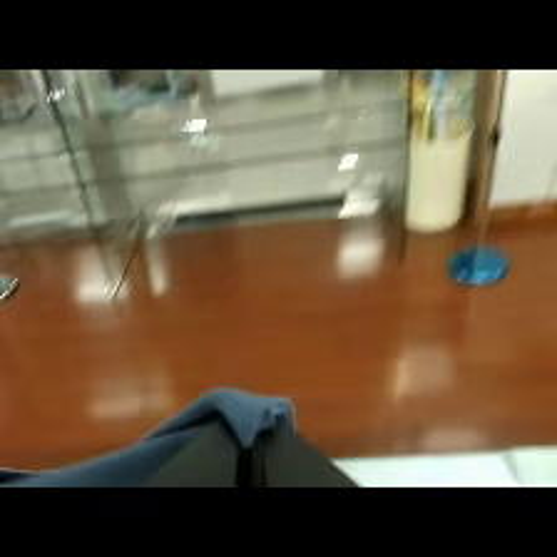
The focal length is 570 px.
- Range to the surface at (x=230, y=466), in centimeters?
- The depth is 14.6 centimeters.
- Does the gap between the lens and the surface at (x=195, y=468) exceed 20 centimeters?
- no
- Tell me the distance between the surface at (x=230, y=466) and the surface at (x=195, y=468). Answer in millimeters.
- About 11 millimeters, straight-line.
